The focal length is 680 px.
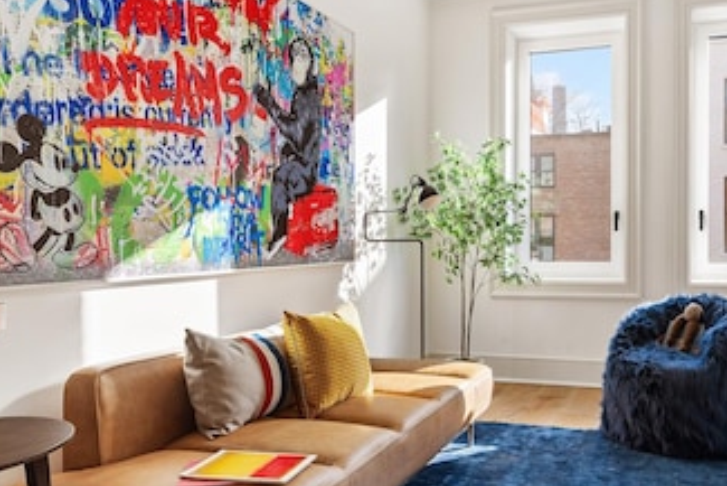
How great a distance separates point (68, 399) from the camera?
2169mm

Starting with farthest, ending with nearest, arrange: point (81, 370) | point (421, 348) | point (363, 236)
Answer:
1. point (421, 348)
2. point (363, 236)
3. point (81, 370)

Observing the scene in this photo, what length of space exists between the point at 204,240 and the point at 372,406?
91 cm

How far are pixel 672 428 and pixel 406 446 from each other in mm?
1381

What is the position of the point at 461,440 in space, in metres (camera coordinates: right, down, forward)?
(0.51, 1.00, 3.41)

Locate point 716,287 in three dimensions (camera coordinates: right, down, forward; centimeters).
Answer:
(227, 29, 404)

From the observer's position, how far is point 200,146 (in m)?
2.75

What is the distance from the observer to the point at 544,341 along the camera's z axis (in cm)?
457

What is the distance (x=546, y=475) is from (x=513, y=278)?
167 cm

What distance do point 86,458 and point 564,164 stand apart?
11.7 ft

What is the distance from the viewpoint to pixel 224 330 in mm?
2965

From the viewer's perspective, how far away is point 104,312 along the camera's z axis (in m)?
2.42

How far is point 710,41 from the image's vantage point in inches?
167

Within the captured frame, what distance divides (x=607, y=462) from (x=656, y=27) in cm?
286

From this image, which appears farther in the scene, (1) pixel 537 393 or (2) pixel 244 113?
(1) pixel 537 393

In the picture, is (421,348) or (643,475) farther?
(421,348)

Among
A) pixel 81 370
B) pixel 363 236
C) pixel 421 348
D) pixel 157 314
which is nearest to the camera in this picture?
pixel 81 370

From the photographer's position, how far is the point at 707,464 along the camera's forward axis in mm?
2799

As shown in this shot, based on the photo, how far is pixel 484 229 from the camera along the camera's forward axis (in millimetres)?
4248

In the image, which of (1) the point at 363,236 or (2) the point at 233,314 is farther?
(1) the point at 363,236

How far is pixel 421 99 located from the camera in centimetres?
484

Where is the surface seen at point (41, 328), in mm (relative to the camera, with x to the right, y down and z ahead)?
(-915, 251, 2215)

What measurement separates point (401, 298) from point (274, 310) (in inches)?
57.5
